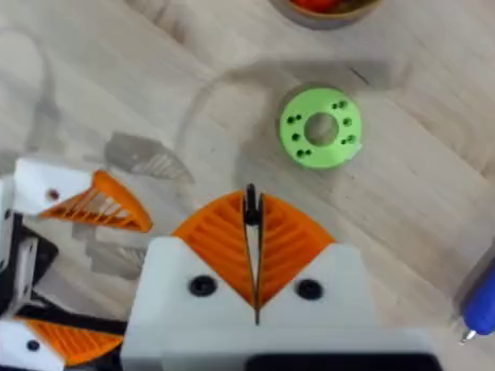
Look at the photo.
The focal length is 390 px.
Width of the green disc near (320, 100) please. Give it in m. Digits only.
0.088
